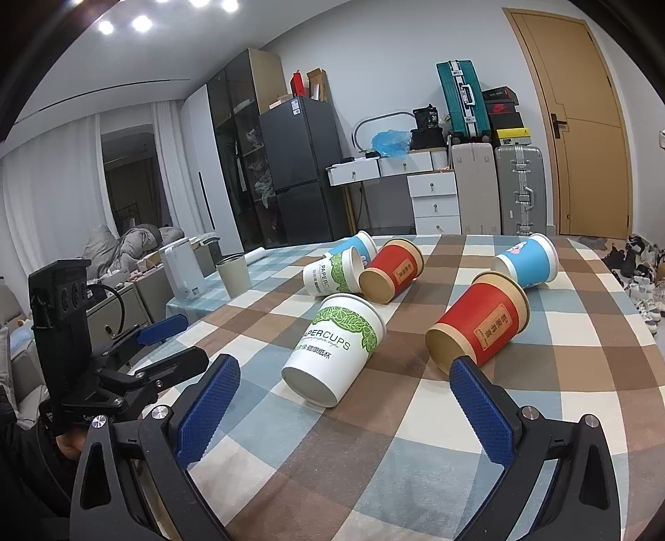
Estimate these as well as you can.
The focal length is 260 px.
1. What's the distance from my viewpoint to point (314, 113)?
209.6 centimeters.
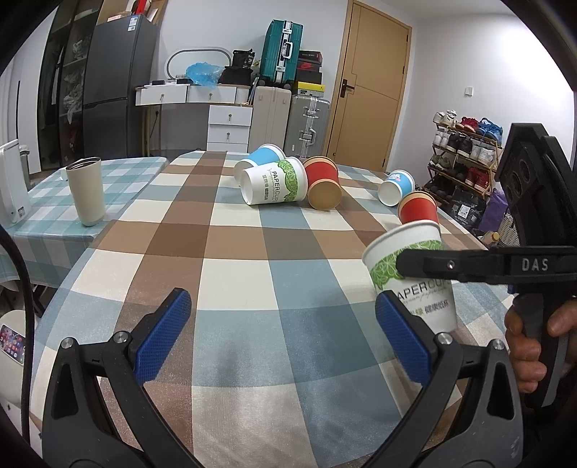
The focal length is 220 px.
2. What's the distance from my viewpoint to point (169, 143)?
215.7 centimeters.
